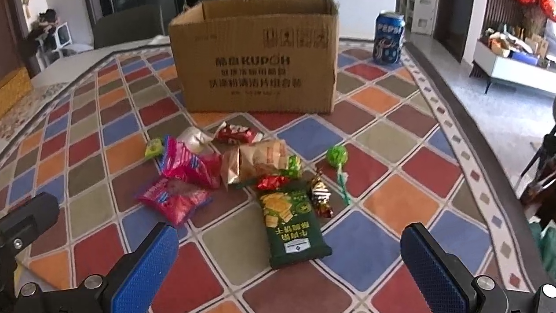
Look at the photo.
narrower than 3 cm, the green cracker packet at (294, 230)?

no

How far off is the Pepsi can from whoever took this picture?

48.4 cm

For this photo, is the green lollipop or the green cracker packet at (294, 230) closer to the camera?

the green cracker packet

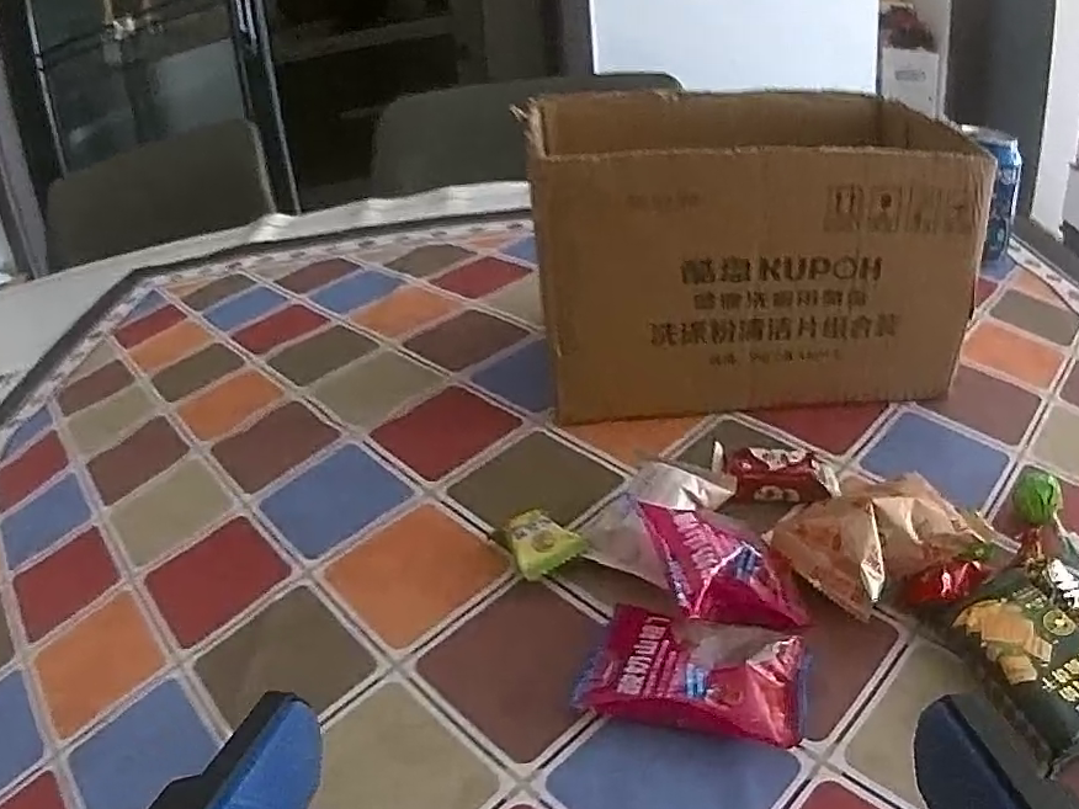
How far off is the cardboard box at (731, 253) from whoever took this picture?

34.5 cm

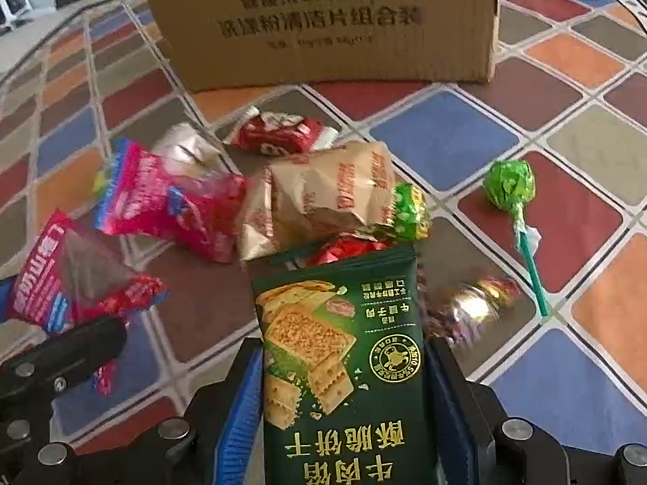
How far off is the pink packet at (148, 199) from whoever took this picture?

19.0 cm

